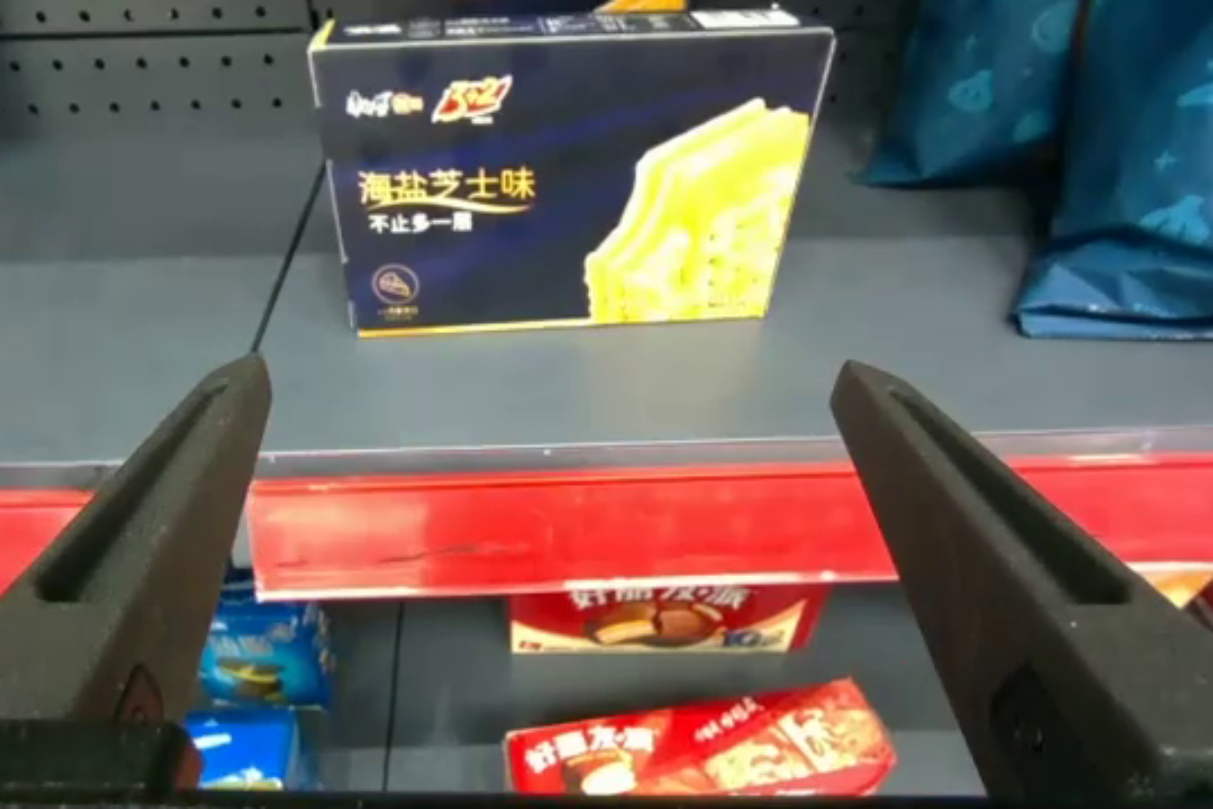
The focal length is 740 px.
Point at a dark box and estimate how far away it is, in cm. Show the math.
Pixel: (553, 183)
Edge pixels: (328, 179), (804, 163)
Apparent size = sqrt((804 - 328)^2 + (179 - 163)^2) = 476 px
True size: about 17.6 cm
Depth = focal length * true size / apparent size = 740 * 17.6 / 476 = 27.4 cm
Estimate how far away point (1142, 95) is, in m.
0.283
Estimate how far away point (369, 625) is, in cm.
65.5
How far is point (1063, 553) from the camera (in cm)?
8.4
